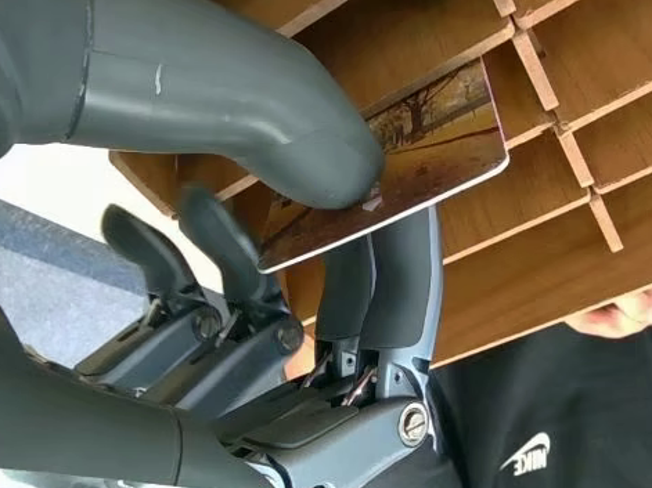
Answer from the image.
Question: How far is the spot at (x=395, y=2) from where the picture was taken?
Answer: 15.3 centimeters

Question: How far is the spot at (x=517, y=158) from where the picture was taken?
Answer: 17.2 centimeters

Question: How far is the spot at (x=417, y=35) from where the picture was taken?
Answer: 14.5 centimeters

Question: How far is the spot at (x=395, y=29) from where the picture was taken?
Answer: 14.9 centimeters

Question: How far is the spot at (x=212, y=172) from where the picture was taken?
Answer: 16.4 centimeters

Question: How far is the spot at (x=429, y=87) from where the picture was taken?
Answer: 14.0 centimeters

